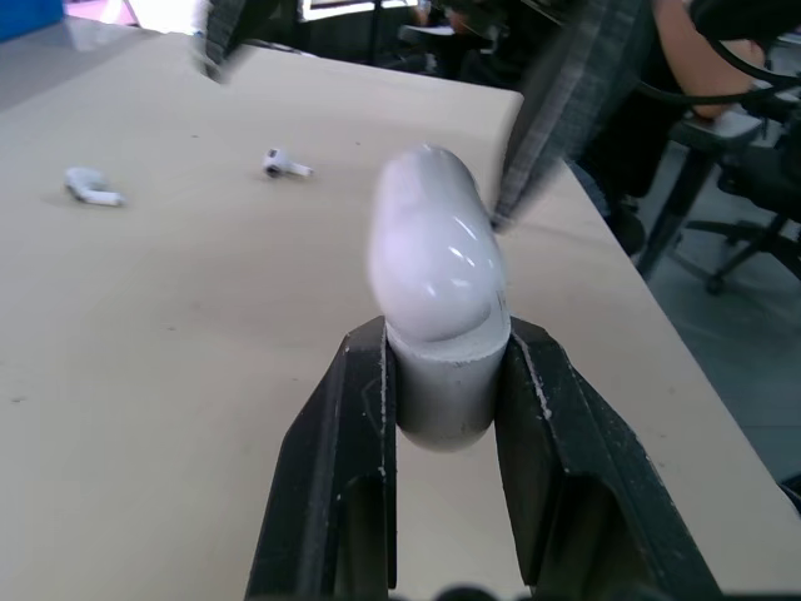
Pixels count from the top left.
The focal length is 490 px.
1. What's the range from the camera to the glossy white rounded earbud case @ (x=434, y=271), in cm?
6.9
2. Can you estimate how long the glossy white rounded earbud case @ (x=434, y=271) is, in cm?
5.2
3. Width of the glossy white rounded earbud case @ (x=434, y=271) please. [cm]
2.0
